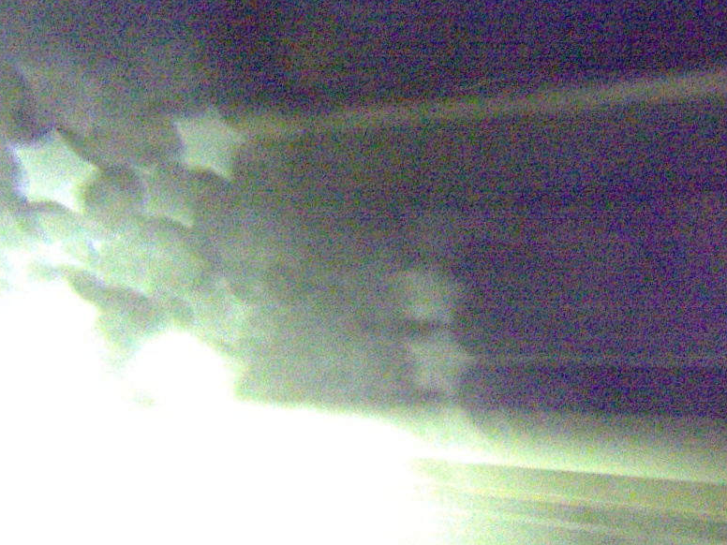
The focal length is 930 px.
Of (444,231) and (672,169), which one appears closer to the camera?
(672,169)

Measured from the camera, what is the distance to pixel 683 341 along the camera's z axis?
25.6 m

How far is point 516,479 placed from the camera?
380 inches

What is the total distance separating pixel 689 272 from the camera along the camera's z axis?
25.7 metres

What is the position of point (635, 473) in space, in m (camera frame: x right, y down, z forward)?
(2.63, 1.88, 8.66)

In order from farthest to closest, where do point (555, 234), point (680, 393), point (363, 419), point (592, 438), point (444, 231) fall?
point (444, 231), point (555, 234), point (363, 419), point (680, 393), point (592, 438)

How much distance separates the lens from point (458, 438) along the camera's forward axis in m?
10.5

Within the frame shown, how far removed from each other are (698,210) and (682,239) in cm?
90

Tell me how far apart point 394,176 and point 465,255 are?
886 centimetres

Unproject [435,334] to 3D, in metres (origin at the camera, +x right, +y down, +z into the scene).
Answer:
(2.64, 2.19, 33.51)

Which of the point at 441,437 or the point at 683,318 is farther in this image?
the point at 683,318

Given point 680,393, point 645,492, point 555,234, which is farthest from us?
point 555,234

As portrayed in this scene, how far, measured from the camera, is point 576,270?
28.7m

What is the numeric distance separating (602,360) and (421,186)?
483 inches

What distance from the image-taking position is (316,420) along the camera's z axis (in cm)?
1243

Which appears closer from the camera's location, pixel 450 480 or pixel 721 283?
pixel 450 480

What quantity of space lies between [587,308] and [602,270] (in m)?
1.28

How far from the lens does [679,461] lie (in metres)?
8.42

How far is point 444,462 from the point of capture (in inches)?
414

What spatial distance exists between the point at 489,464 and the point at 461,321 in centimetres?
2243

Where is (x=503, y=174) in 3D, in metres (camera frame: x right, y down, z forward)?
(3.44, -2.32, 22.77)

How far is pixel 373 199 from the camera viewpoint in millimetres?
27393

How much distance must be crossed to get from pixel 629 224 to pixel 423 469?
60.5ft
